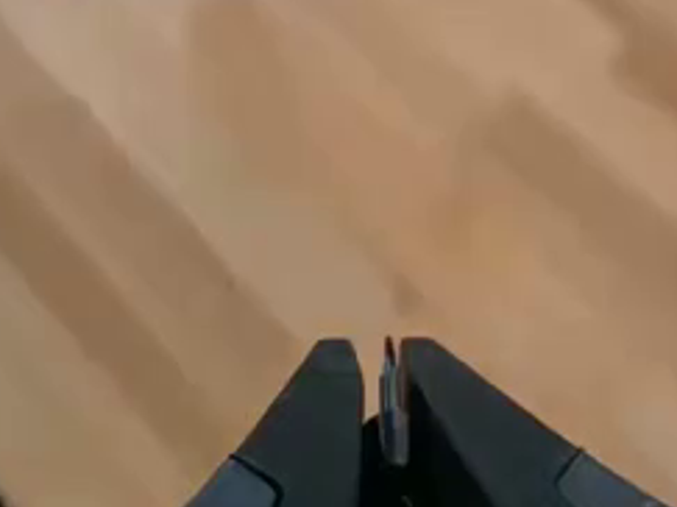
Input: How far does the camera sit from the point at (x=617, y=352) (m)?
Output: It's about 0.341 meters away.
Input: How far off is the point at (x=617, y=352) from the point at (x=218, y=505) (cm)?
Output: Around 29.6 centimeters, point to point.
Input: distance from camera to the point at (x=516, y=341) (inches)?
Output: Depth: 13.8 inches.
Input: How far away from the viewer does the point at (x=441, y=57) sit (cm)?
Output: That's 37.8 centimeters.
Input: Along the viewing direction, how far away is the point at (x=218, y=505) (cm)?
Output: Looks like 6.7 centimeters.
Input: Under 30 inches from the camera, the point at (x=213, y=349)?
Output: Yes
